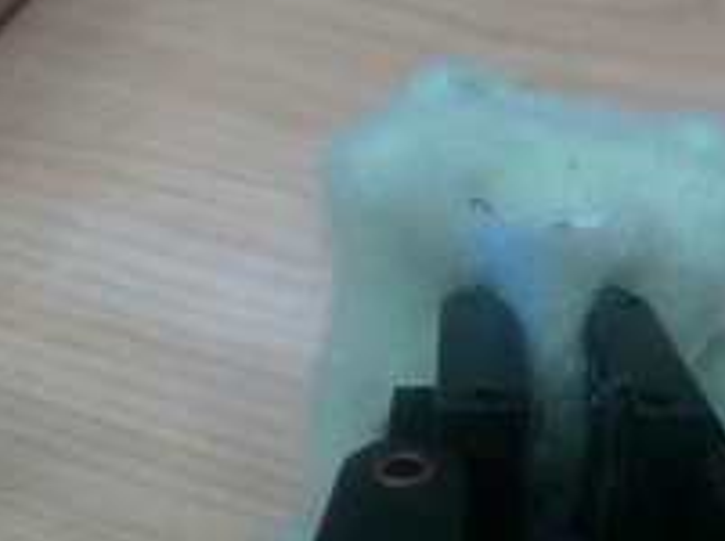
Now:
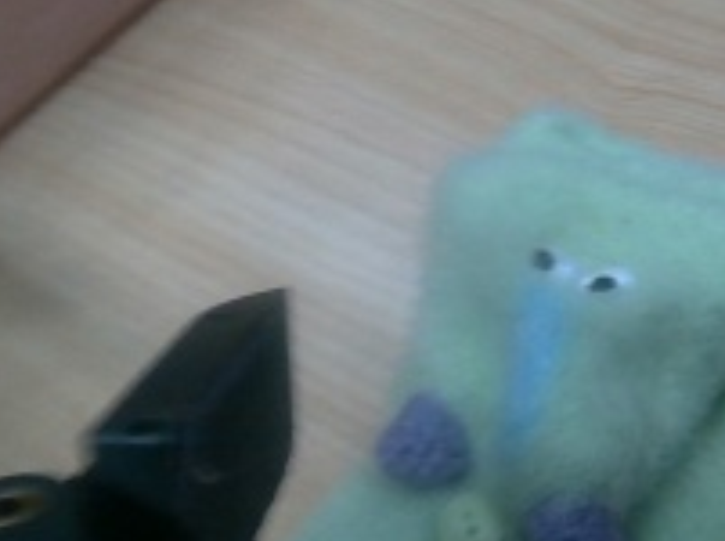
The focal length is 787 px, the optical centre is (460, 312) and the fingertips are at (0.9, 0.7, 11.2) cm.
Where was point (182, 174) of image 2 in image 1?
[35, 243]
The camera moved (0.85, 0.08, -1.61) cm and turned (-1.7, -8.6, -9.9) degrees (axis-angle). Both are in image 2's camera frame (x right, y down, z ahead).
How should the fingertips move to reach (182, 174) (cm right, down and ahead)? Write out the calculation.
Match in image 1: (35, 243)
Lens distortion: small, but there's too little parallax to triangulate reliably
Depth by eye ≈ 22.2 cm
Right of the camera = (x − centre x) × depth ÷ focal length = (182 − 460) × 22.2 ÷ 787 = -7.8 cm
Down from the camera = (y − centre y) × depth ÷ focal length = (174 − 312) × 22.2 ÷ 787 = -3.9 cm
Offset = (right, down, depth) − fingertips = (-7.8, -3.9, 22.2) − (0.9, 0.7, 11.2) = (-8.7, -4.6, 11.0) cm
Between the fingers? no
